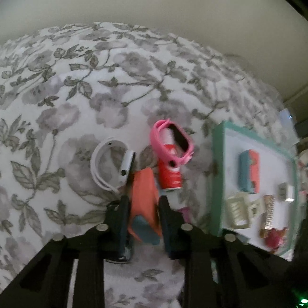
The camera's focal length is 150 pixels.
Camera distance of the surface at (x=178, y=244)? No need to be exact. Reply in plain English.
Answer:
Roughly 7 centimetres from the viewpoint.
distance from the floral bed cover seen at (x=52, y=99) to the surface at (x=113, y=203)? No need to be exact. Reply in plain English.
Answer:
Roughly 18 centimetres.
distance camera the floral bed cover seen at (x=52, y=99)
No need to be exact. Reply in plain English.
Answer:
Depth: 17 centimetres.
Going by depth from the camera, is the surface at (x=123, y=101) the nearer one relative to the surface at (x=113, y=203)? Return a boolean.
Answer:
False
